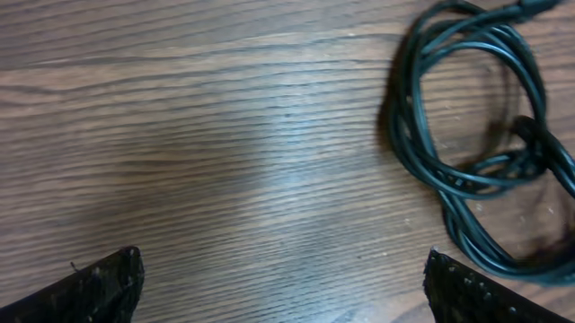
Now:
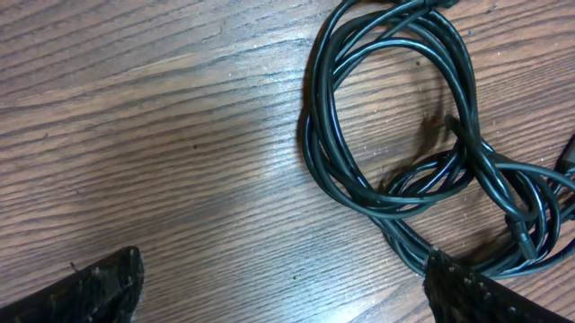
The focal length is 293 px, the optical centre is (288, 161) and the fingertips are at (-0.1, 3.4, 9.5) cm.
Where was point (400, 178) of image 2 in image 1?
[471, 168]
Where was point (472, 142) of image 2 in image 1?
[548, 136]
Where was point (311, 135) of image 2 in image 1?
[398, 119]
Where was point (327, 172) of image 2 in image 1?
[414, 153]
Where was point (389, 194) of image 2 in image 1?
[472, 174]
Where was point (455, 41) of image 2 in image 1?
[527, 53]
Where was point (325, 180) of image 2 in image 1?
[412, 160]
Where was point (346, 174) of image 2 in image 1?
[431, 156]
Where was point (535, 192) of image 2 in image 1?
out of view
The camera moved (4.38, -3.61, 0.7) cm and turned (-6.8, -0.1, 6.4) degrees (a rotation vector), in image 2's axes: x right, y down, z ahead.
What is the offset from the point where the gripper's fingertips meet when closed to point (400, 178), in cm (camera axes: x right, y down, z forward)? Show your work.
Match in image 1: (471, 168)
Lens distortion: small
Corrected for the turn = (471, 168) rotated by (6.8, 0.1, -6.4) degrees = (471, 112)
Shift in x = 471 - 400 = 71 px
Pixels from centre = 471 - 288 = 183 px
Depth = (focal length · move right - pixels from centre · move ahead) / shift = (293 · 4.38 - 183 · 0.7) / 71 = (1283.34 - 128.1) / 71 = 1155.24 / 71 = 16.3 cm
Right of the camera = (x - centre x) · depth / focal length = (400 - 288) · 16.3 / 293 = 6.2 cm
Down from the camera = (y - centre y) · depth / focal length = (178 - 161) · 16.3 / 293 = 0.9 cm
From the fingertips = (right, down, depth) - fingertips = (6.2, 0.9, 16.3) - (-0.1, 3.4, 9.5) = (6.3, -2.5, 6.8) cm
Between the fingers? no
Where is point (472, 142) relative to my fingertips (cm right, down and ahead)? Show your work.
Match in image 1: (548, 136)
Lens distortion: small
Corrected for the turn = (548, 136) rotated by (6.8, 0.1, -6.4) degrees = (549, 71)
Shift in x = 549 - 472 = 77 px
Pixels from centre = 549 - 288 = 261 px
Depth = (focal length · move right - pixels from centre · move ahead) / shift = (293 · 4.38 - 261 · 0.7) / 77 = (1283.34 - 182.7) / 77 = 1100.64 / 77 = 14.3 cm
Right of the camera = (x - centre x) · depth / focal length = (472 - 288) · 14.3 / 293 = 9.0 cm
Down from the camera = (y - centre y) · depth / focal length = (142 - 161) · 14.3 / 293 = -0.9 cm
From the fingertips = (right, down, depth) - fingertips = (9.0, -0.9, 14.3) - (-0.1, 3.4, 9.5) = (9.1, -4.3, 4.8) cm
Between the fingers? no
